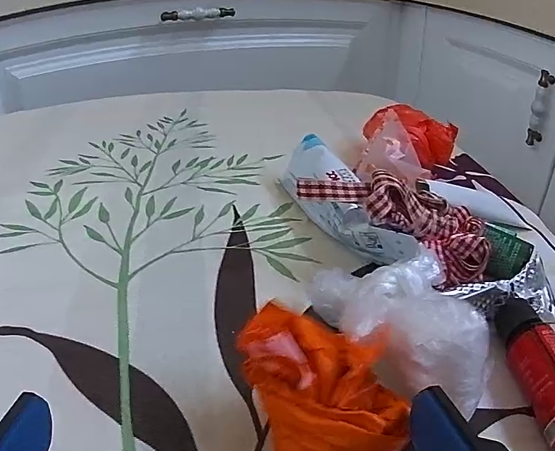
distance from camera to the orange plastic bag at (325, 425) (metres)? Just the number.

0.111

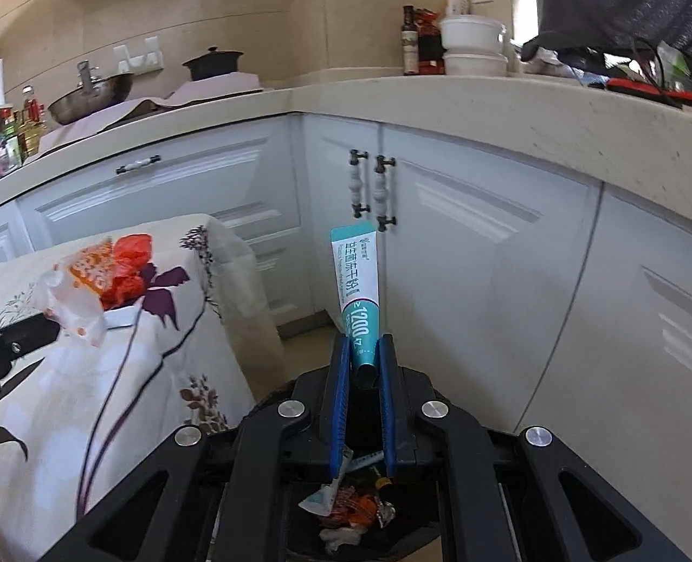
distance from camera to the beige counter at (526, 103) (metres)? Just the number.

0.197

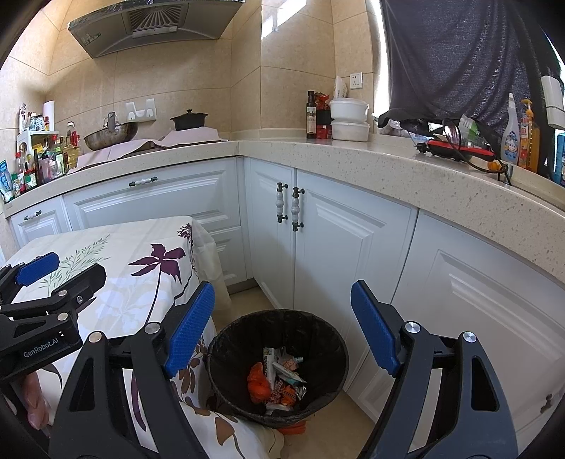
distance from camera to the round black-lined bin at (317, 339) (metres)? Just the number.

0.448

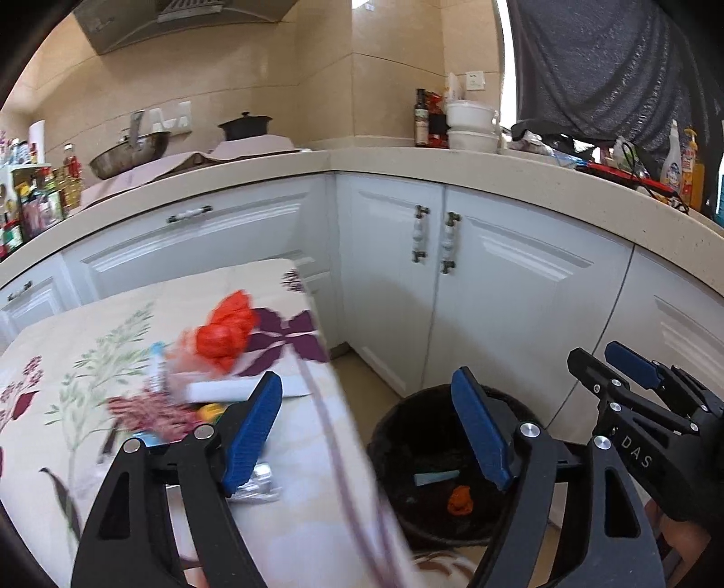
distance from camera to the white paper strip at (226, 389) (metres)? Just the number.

0.180

